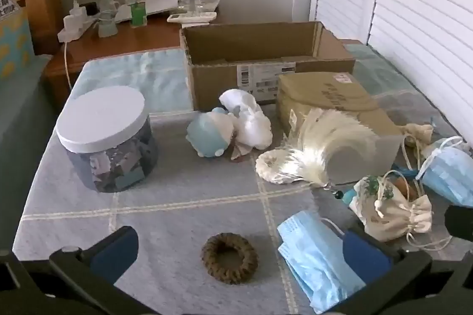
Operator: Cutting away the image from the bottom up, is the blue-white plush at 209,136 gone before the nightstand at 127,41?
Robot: yes
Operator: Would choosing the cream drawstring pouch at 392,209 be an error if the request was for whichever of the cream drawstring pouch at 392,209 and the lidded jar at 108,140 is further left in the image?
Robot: yes
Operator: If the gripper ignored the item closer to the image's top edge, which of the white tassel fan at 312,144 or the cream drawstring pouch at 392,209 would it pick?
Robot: the cream drawstring pouch
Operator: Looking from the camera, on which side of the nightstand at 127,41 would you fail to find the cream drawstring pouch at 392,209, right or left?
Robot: left
